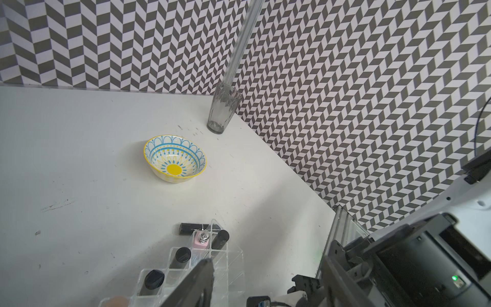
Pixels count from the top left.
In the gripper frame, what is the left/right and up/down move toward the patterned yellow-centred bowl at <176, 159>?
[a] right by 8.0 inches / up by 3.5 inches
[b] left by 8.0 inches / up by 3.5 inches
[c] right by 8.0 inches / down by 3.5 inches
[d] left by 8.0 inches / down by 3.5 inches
[d] left by 8.0 inches / down by 3.5 inches
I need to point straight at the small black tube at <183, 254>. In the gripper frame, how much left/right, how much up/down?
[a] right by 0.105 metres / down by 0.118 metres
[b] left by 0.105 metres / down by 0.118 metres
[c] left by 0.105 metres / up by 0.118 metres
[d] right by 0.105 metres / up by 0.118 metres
[b] left by 0.105 metres / down by 0.118 metres
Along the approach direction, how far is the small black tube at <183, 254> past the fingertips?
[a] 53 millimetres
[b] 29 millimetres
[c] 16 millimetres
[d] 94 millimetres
[d] 94 millimetres
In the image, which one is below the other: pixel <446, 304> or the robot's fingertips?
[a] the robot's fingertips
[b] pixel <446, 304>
[b] pixel <446, 304>
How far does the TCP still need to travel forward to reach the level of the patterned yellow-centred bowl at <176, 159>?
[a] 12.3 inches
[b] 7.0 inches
[a] 12.3 inches
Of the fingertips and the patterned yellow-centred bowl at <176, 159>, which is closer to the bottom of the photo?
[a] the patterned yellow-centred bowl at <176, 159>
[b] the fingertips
[b] the fingertips
